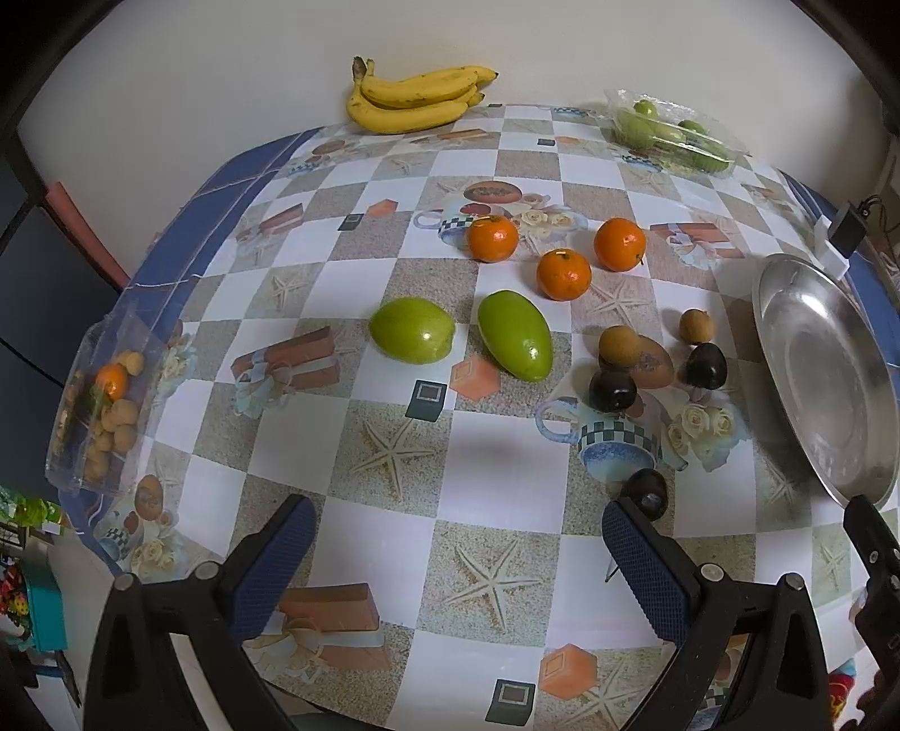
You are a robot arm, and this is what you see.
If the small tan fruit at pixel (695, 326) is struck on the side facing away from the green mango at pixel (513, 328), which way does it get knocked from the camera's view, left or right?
Left
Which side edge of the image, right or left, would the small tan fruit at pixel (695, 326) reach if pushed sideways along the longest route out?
Left
